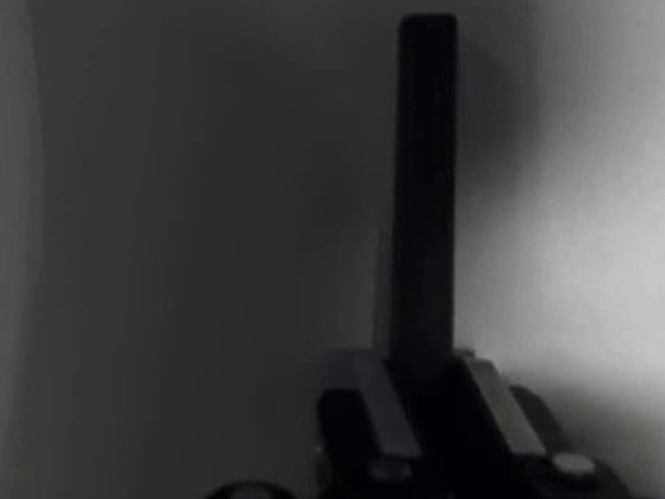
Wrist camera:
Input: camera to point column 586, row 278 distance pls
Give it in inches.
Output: 6.8 in or so.
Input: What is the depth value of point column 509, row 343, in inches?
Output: Roughly 6.9 in.
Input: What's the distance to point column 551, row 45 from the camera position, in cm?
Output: Somewhere near 16.9 cm.
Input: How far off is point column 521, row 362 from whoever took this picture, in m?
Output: Somewhere near 0.175 m.
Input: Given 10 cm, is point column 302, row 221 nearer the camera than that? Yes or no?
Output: No.
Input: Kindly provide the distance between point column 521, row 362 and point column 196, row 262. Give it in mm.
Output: Approximately 61 mm.
